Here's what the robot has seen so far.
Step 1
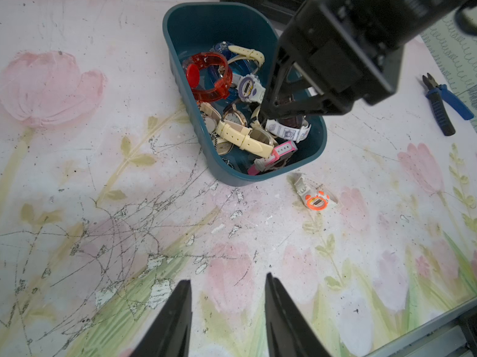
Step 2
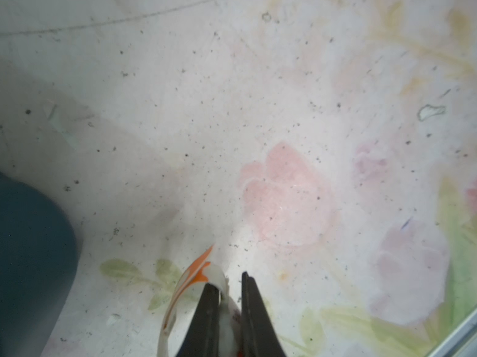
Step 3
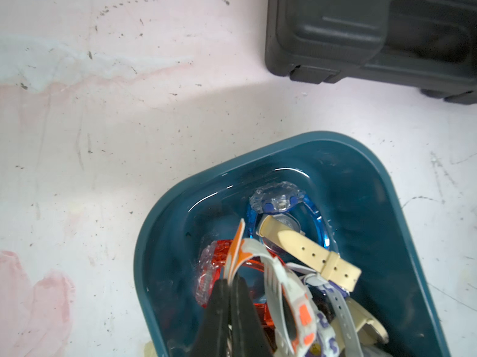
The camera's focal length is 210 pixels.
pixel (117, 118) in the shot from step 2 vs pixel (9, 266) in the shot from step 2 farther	Pixel (117, 118) in the shot from step 2
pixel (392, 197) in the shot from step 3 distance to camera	13.2 cm
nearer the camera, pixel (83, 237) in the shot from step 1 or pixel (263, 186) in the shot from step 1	Pixel (83, 237) in the shot from step 1
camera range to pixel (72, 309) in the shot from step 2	12.5 cm
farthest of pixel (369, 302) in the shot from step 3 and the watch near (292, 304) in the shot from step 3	Pixel (369, 302) in the shot from step 3
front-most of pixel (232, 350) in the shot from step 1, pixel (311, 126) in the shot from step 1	Pixel (232, 350) in the shot from step 1
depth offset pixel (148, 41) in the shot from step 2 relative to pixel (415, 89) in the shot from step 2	-2.4 cm
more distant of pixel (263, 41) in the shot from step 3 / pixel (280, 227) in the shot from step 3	Pixel (263, 41) in the shot from step 3
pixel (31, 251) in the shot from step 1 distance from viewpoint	19.1 cm
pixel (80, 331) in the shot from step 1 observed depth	18.6 cm
